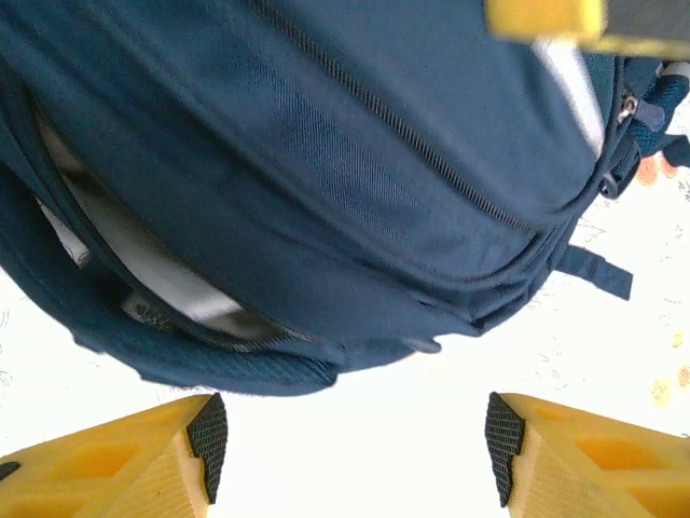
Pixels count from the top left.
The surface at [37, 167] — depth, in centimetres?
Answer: 12.5 centimetres.
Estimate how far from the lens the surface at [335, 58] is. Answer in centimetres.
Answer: 11.7 centimetres.
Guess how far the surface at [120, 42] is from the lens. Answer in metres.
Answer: 0.111 metres.
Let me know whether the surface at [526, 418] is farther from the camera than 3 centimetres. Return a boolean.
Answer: True
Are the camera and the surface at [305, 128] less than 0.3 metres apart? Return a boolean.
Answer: True
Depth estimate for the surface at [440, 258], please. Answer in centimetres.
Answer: 16.0 centimetres.
